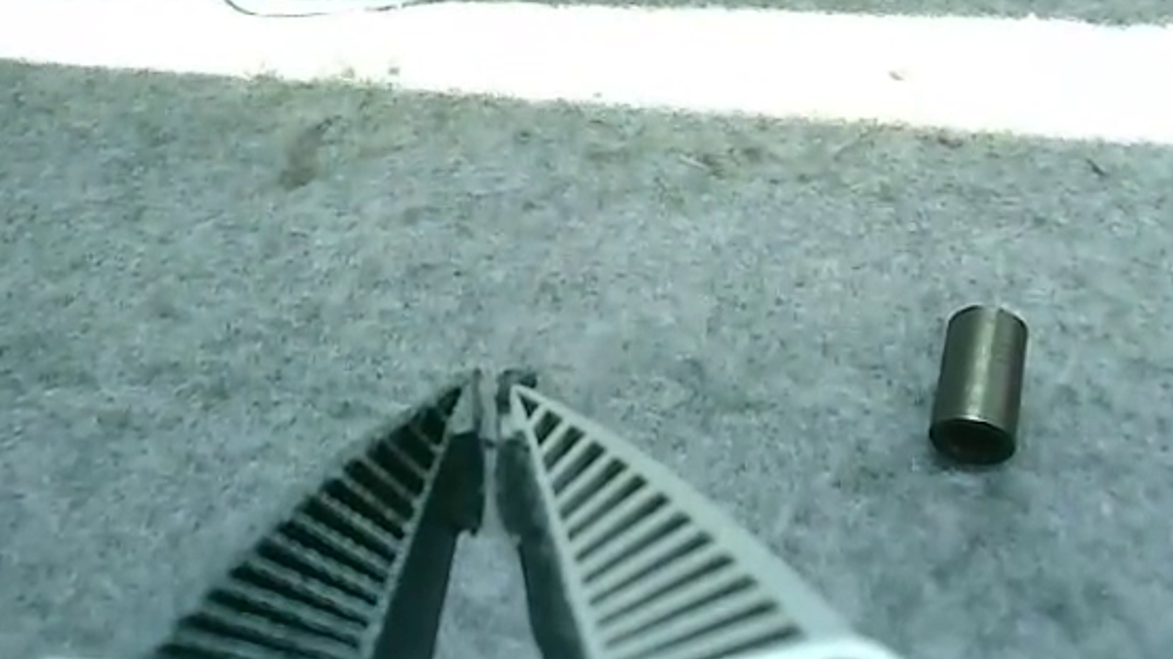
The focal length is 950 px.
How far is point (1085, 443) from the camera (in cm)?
22.3
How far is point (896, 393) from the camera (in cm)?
23.0
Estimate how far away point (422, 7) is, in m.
0.32
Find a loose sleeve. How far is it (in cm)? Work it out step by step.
Pixel: (979, 384)
Endpoints: (970, 465), (986, 307)
Size in pixels = √((986 - 970)² + (465 - 307)²) = 159 px
True size ≈ 3.8 cm
Depth = focal length × true size / size in pixels = 950 × 3.8 / 159 = 22.7 cm
